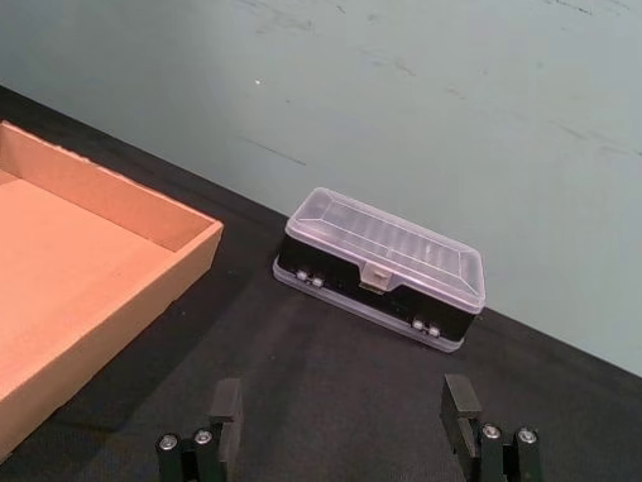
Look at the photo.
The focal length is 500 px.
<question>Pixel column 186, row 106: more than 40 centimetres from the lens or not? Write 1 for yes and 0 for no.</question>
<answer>1</answer>
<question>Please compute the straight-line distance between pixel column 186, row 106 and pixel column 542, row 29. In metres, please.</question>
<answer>0.512 metres</answer>
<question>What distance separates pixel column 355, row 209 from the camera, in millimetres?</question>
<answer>421 millimetres</answer>
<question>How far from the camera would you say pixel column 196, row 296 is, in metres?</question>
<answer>0.339 metres</answer>
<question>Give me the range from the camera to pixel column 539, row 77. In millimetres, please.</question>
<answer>606 millimetres</answer>
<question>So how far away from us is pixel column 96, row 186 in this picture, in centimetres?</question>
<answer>36.6 centimetres</answer>
